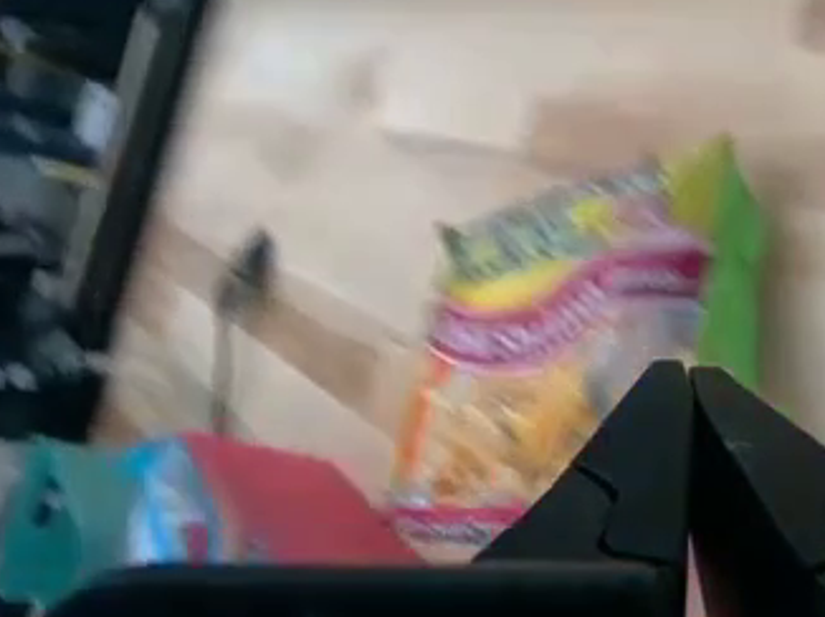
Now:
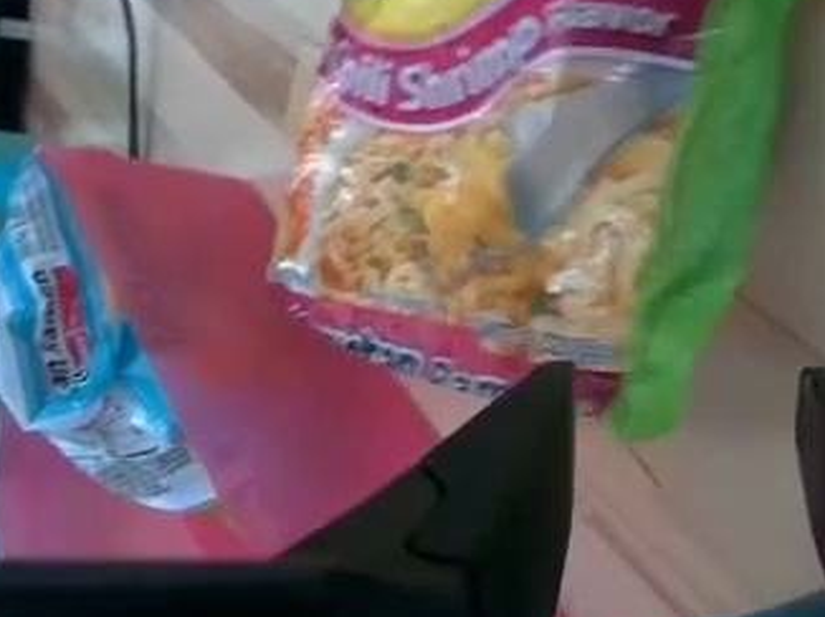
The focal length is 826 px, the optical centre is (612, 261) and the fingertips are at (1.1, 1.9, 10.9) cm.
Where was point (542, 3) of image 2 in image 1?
[601, 278]
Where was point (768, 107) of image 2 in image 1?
[751, 326]
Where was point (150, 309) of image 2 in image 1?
[266, 551]
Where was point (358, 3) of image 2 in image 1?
[459, 291]
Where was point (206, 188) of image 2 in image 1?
[299, 461]
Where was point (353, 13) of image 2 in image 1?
[456, 298]
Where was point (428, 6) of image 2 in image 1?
[517, 287]
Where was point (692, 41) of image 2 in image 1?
[700, 292]
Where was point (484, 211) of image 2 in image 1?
[575, 411]
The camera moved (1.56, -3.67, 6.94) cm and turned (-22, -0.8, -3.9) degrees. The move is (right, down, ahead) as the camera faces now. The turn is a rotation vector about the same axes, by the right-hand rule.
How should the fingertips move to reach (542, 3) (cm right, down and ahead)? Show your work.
Same point in image 1: (601, 278)
Lens distortion: small
Without the rotation = (601, 278) rotated by (22, 0.8, 3.9) degrees = (623, -53)
Disparity in x = 623 - 542 = 81 px
Pixels from centre = 623 - 612 = 11 px
Depth = (focal length * move right - pixels from centre * move ahead) / disparity = (826 * 1.56 - 11 * 6.94) / 81 = (1288.56 - 76.34) / 81 = 1212.22 / 81 = 15.0 cm
Right of the camera = (x - centre x) * depth / focal length = (542 - 612) * 15.0 / 826 = -1.3 cm
Down from the camera = (y - centre y) * depth / focal length = (3 - 261) * 15.0 / 826 = -4.7 cm
Offset = (right, down, depth) - fingertips = (-1.3, -4.7, 15.0) - (1.1, 1.9, 10.9) = (-2.4, -6.6, 4.1) cm
Would closing now pinch that exact spot? no
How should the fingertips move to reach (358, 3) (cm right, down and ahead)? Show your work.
Same point in image 1: (459, 291)
Lens distortion: small
Without the rotation = (459, 291) rotated by (22, 0.8, 3.9) degrees = (471, -49)
Disparity in x = 471 - 358 = 113 px
Pixels from centre = 471 - 612 = -141 px
Depth = (focal length * move right - pixels from centre * move ahead) / disparity = (826 * 1.56 - (-141) * 6.94) / 113 = (1288.56 - (-978.54)) / 113 = 2267.1 / 113 = 20.1 cm
Right of the camera = (x - centre x) * depth / focal length = (358 - 612) * 20.1 / 826 = -6.2 cm
Down from the camera = (y - centre y) * depth / focal length = (3 - 261) * 20.1 / 826 = -6.3 cm
Offset = (right, down, depth) - fingertips = (-6.2, -6.3, 20.1) - (1.1, 1.9, 10.9) = (-7.3, -8.2, 9.2) cm
Would closing now pinch that exact spot? no
